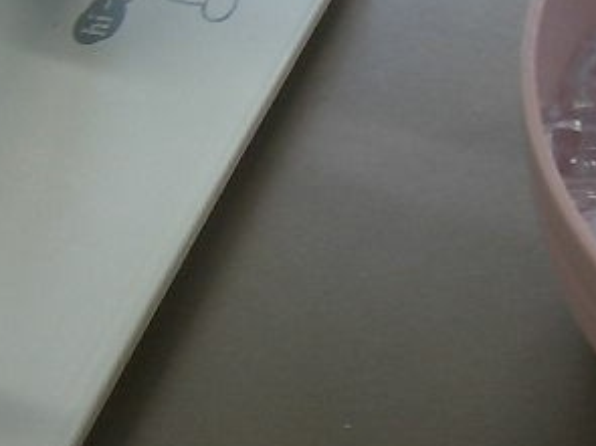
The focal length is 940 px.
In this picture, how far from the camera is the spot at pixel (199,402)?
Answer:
10.9 in.
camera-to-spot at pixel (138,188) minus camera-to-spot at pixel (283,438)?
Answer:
2.5 in.
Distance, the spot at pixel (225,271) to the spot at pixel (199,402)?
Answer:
1.9 in.
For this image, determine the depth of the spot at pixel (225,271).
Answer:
12.1 in.
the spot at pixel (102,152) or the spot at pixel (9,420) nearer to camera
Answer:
The spot at pixel (9,420).
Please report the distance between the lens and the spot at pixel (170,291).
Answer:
11.9 in.
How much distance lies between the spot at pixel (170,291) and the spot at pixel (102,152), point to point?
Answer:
2.6 in.
